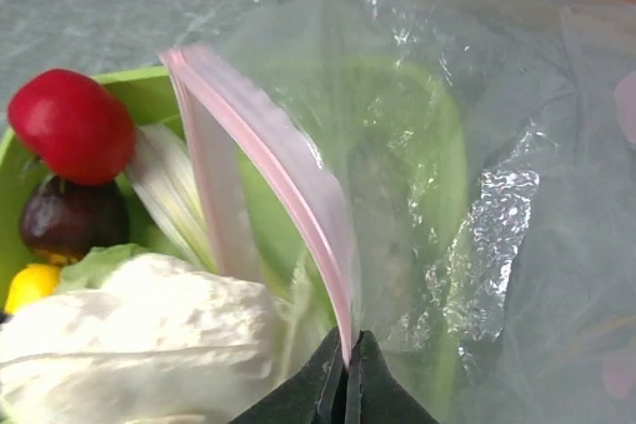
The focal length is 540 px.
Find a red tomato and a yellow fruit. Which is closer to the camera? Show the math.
Red tomato: pixel (69, 120), depth ≈ 34.7 cm
Yellow fruit: pixel (33, 285), depth ≈ 39.6 cm
Comparison: 34.7 < 39.6
Closer: red tomato
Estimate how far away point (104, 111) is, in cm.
36.0
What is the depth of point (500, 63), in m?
0.397
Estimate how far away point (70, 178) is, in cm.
37.3
